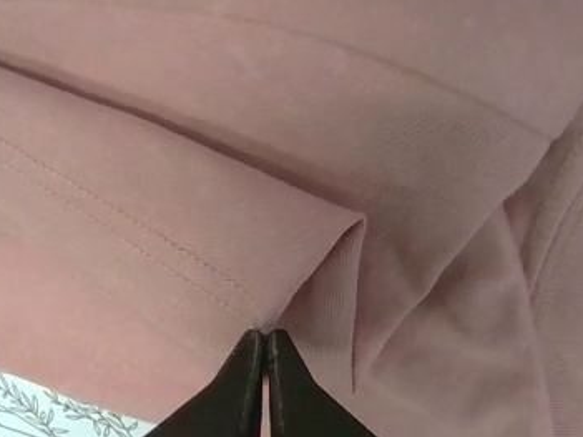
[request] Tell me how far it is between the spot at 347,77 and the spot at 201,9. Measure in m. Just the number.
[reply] 0.037
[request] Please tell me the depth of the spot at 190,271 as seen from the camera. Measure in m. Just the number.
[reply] 0.157
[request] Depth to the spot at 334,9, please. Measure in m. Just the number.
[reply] 0.138
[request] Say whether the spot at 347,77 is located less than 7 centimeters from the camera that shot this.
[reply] No.
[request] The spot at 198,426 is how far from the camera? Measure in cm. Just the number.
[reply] 8.7
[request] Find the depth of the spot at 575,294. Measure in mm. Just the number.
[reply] 153
